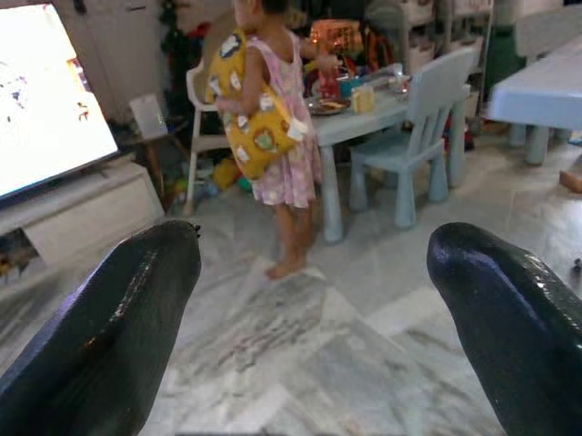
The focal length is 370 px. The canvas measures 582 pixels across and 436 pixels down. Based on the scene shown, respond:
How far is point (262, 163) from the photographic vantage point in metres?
1.123

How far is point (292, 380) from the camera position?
98.7 centimetres

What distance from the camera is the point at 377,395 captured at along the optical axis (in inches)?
36.11

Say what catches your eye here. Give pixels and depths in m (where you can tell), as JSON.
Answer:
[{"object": "small table", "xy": [365, 118]}, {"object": "pink dress", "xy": [298, 166], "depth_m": 1.177}]

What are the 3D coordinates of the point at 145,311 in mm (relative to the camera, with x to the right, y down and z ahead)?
(-27, 17, 68)

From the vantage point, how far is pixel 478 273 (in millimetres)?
80

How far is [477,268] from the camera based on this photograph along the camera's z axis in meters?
0.080

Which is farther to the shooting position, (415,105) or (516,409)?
(415,105)

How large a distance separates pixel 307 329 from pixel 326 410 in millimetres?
253

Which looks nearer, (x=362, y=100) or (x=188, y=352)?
(x=188, y=352)

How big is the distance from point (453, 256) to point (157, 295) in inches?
2.66

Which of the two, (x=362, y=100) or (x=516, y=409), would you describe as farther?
(x=362, y=100)

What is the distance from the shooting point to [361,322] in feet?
3.646

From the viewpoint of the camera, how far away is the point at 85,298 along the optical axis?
0.064 m

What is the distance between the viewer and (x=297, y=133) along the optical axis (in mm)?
1032

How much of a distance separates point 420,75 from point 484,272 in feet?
3.890

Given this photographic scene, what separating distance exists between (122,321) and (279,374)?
3.382 ft

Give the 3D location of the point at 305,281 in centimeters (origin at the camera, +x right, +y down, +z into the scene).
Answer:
(4.6, 21.9, 129.5)
